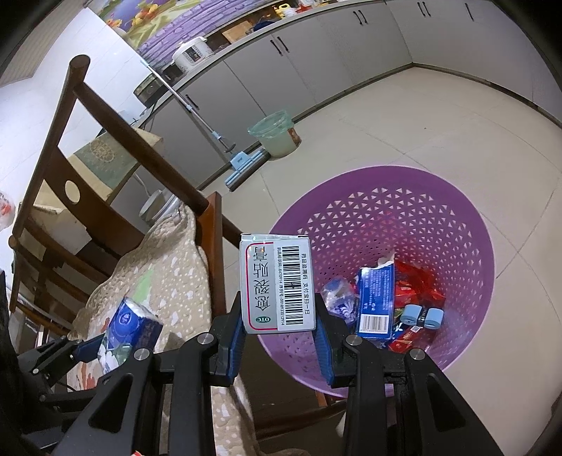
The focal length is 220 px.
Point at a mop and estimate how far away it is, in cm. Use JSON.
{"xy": [242, 164], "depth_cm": 125.3}
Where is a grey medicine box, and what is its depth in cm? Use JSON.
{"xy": [277, 284], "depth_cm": 9.9}
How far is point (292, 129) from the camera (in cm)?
112.9
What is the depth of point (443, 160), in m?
0.613
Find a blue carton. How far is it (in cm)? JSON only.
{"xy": [374, 303], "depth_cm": 25.3}
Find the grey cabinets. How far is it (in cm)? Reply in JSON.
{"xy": [316, 63], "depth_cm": 112.7}
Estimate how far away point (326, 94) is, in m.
1.322
